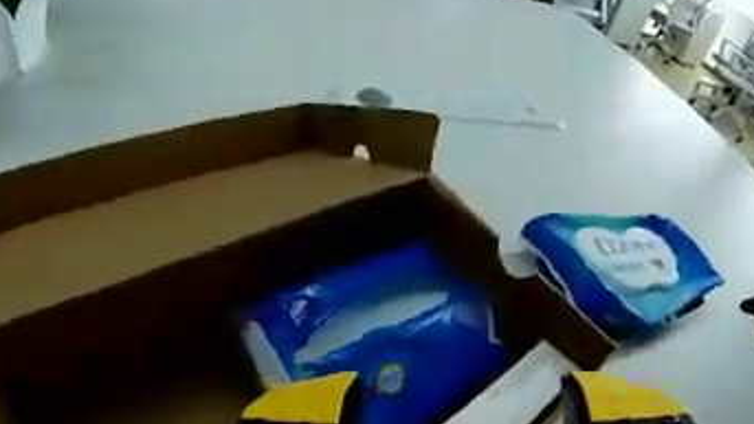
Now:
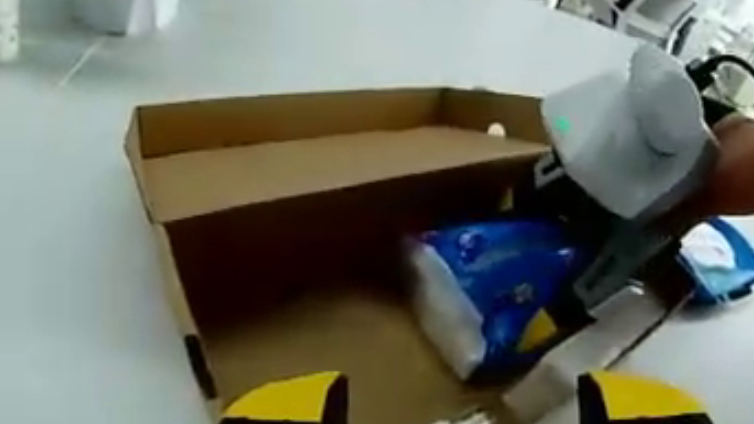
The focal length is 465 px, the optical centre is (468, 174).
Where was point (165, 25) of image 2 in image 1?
[32, 67]
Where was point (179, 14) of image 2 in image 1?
[48, 52]
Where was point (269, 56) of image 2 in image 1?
[134, 86]
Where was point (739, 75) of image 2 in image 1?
[684, 35]
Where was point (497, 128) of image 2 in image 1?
[362, 151]
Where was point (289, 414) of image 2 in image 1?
on the gripper
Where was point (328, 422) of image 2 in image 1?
on the gripper
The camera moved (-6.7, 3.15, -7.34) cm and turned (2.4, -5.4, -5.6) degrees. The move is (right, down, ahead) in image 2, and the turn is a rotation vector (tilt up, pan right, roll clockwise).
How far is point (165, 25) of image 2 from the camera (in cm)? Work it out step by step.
Match in image 1: (32, 67)
Lens distortion: too large to triangulate
Depth by eye ≈ 47.3 cm
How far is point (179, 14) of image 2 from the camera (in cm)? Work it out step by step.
Match in image 1: (48, 52)
Lens distortion: too large to triangulate
Depth by eye ≈ 50.4 cm
